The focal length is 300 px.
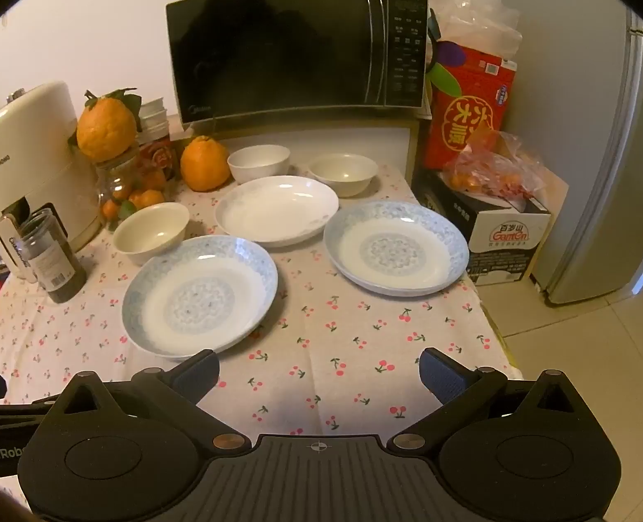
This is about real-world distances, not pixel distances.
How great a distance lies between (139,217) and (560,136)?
88.9 cm

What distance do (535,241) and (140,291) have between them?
2.785 feet

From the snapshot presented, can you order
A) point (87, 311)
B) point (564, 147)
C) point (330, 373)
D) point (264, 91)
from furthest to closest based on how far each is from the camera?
1. point (564, 147)
2. point (264, 91)
3. point (87, 311)
4. point (330, 373)

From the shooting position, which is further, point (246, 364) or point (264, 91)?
point (264, 91)

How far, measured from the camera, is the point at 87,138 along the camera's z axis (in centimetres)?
31.1

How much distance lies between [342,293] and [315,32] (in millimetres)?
417

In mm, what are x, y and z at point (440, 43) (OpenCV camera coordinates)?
(228, -423, 454)

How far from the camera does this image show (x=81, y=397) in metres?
0.063

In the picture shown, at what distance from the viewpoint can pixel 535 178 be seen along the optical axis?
0.579 m

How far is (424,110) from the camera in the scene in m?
0.560

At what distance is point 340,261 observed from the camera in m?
0.361

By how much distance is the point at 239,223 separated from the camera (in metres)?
0.433

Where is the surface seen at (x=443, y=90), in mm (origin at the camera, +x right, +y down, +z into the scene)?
(255, -362, 543)

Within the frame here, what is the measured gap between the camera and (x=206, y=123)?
55.8 cm

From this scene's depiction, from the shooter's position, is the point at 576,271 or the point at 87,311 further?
the point at 576,271

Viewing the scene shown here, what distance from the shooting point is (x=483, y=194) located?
64.9 cm

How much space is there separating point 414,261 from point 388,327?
105 millimetres

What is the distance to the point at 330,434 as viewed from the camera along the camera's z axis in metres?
0.212

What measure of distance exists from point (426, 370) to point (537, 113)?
2.645 feet

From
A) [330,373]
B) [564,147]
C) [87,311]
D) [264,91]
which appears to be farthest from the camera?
[564,147]

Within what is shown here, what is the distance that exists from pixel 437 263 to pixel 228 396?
27.8 cm

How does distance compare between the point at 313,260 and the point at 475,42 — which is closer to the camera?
the point at 313,260

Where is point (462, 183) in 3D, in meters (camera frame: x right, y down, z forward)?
(0.333, -0.188, 0.665)
